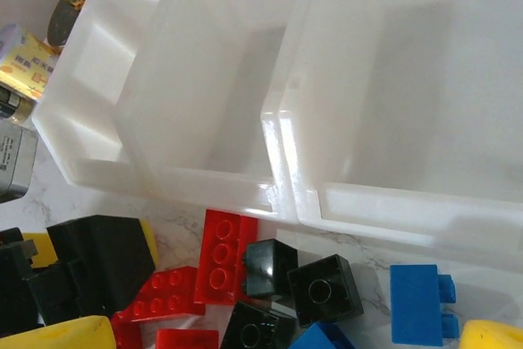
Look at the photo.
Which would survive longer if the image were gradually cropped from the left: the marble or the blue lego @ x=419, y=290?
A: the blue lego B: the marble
B
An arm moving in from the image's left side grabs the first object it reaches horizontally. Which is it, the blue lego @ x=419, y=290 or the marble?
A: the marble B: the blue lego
B
